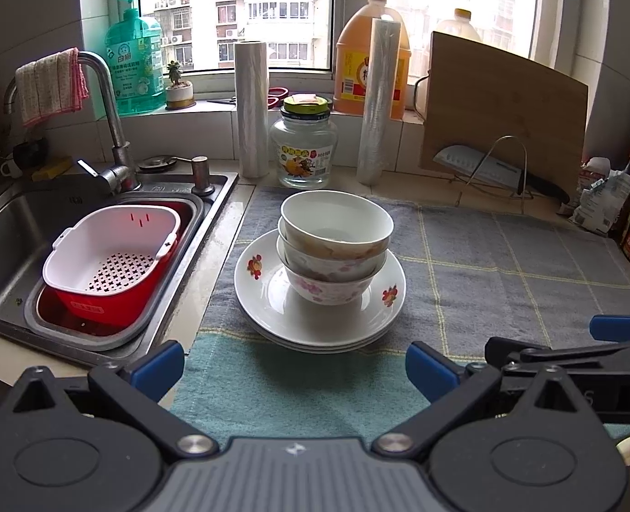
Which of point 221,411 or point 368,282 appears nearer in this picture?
point 221,411

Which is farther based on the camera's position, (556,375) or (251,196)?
(251,196)

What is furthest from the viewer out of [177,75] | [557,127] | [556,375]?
[177,75]

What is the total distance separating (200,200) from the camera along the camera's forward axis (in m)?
0.560

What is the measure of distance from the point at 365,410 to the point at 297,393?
0.067 m

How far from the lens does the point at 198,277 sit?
16.49 inches

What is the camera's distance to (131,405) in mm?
66

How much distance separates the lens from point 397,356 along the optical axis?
0.341 m

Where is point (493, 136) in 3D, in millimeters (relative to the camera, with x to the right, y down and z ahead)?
(324, -215, 531)

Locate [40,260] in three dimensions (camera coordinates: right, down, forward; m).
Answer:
(-0.673, 0.007, 0.643)

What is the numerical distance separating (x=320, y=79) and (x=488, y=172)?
400 millimetres

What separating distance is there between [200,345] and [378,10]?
0.619 meters

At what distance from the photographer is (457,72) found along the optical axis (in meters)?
0.499

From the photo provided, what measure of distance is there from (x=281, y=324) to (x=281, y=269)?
9.4 centimetres

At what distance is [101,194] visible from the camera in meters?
0.540

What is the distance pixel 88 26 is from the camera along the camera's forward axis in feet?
1.620

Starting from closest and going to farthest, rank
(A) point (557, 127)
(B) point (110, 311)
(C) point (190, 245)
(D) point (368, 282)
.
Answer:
(D) point (368, 282) < (B) point (110, 311) < (C) point (190, 245) < (A) point (557, 127)

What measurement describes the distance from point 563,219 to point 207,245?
0.705 metres

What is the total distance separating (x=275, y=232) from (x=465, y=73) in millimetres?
436

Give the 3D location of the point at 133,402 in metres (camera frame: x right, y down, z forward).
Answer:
(-0.043, 0.035, 0.067)

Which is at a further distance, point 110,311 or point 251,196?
point 251,196

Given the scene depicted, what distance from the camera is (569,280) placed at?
44.7cm

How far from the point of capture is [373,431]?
27.6cm
